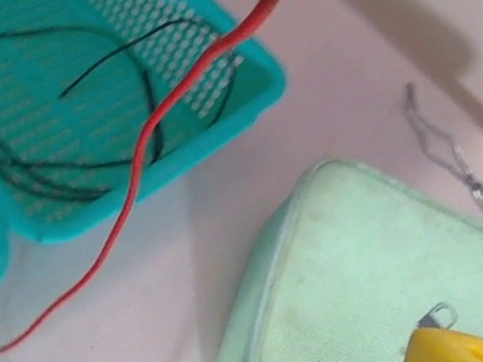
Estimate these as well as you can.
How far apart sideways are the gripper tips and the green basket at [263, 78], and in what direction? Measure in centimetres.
7.4 centimeters right.

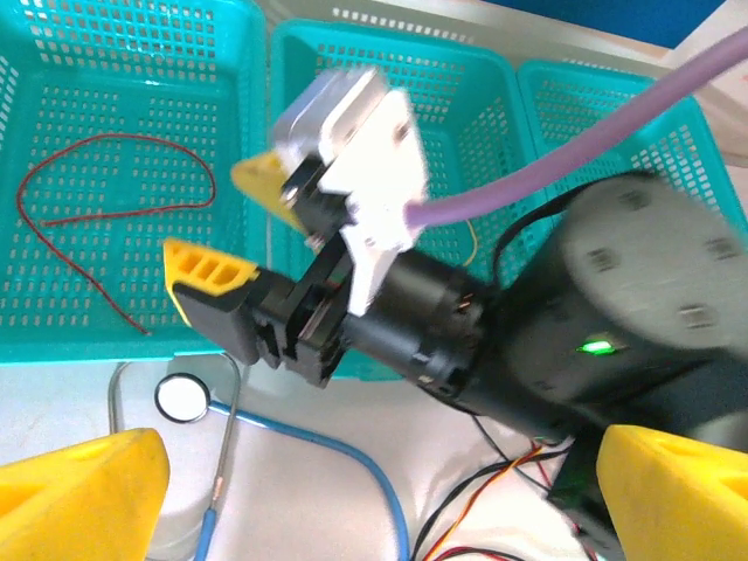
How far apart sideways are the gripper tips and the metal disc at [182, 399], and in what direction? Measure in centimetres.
16.4 centimeters left.

